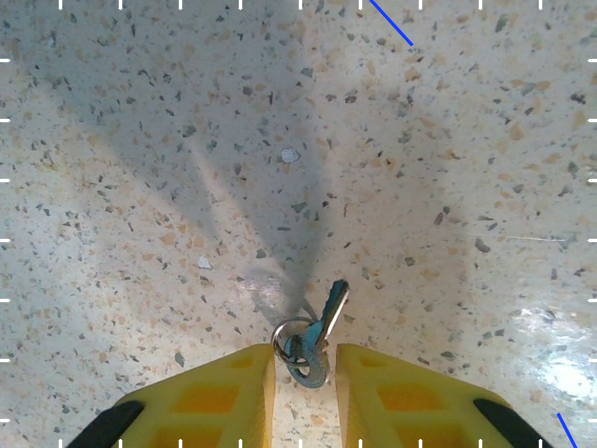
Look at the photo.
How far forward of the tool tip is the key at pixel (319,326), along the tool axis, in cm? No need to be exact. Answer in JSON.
{"result_cm": 1}
